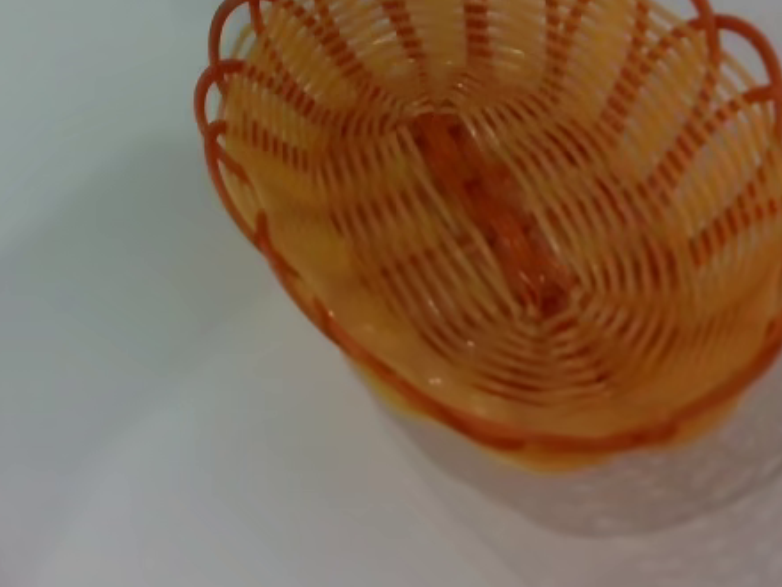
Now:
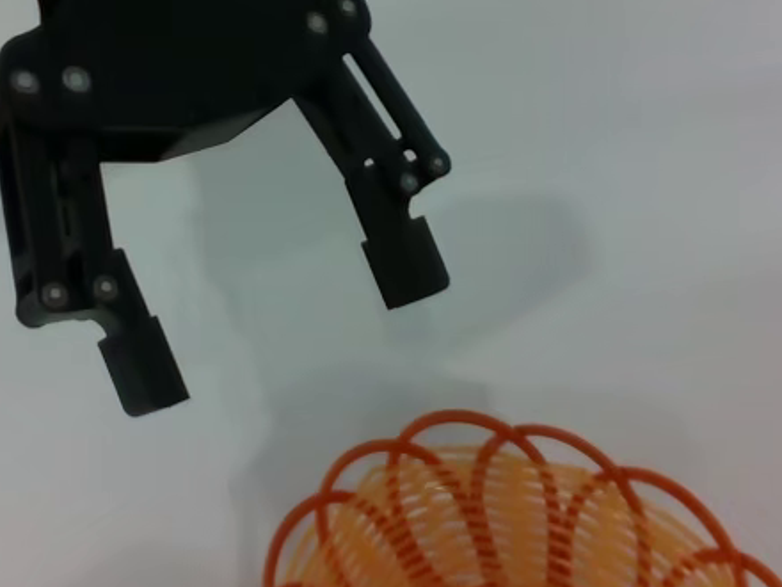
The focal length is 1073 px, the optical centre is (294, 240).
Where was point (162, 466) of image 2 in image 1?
[113, 75]
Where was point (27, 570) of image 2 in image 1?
[5, 169]
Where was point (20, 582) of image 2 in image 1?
[0, 179]
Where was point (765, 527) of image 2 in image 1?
[672, 10]
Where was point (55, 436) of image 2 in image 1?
[9, 71]
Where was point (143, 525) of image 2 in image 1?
[104, 119]
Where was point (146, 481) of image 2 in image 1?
[101, 87]
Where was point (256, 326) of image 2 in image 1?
out of view
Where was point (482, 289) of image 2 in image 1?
out of view
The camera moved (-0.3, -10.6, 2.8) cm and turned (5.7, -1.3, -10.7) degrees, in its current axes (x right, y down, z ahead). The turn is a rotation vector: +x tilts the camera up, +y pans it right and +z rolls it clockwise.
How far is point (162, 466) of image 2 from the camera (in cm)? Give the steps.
Same point in image 1: (113, 75)
Lens distortion: small
With the camera's turn undone = (113, 75) rotated by (-5.7, 1.3, 10.7) degrees = (163, 155)
Shift in y = 155 - 466 = -311 px
Pixels from centre = 155 - 240 = -85 px
Depth = (focal length · move down - pixels from centre · move ahead) / shift = (1073 · (-10.6) - (-85) · 2.8) / (-311) = (-11373.8 - (-238)) / (-311) = -11135.8 / (-311) = 35.8 cm
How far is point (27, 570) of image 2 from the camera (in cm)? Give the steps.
Same point in image 1: (5, 169)
Lens distortion: small
With the camera's turn undone = (5, 169) rotated by (-5.7, 1.3, 10.7) degrees = (40, 226)
Shift in y = 226 - 570 = -344 px
Pixels from centre = 226 - 240 = -14 px
Depth = (focal length · move down - pixels from centre · move ahead) / shift = (1073 · (-10.6) - (-14) · 2.8) / (-344) = (-11373.8 - (-39.2)) / (-344) = -11334.6 / (-344) = 32.9 cm
